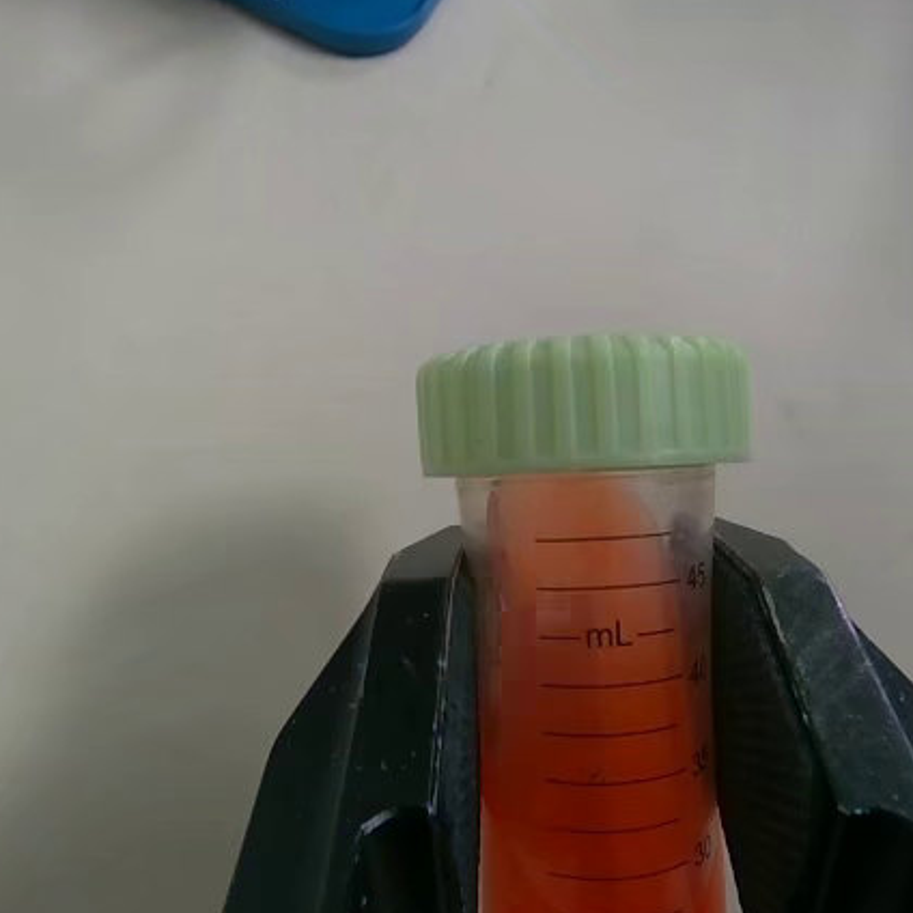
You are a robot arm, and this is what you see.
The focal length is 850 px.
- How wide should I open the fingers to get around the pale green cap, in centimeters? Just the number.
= 1.2
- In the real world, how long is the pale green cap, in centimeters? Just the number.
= 3.2
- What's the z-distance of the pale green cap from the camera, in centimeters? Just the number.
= 7.6
